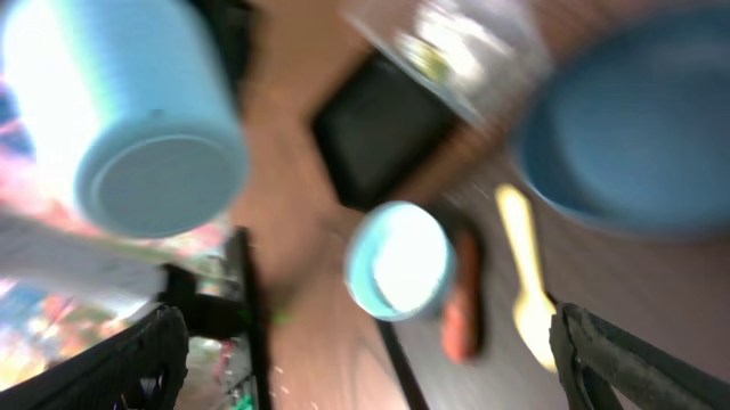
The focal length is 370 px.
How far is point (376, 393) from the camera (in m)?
0.39
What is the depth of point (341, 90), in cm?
66.7
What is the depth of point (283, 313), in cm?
55.1
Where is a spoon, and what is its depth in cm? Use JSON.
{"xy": [533, 309], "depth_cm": 31.3}
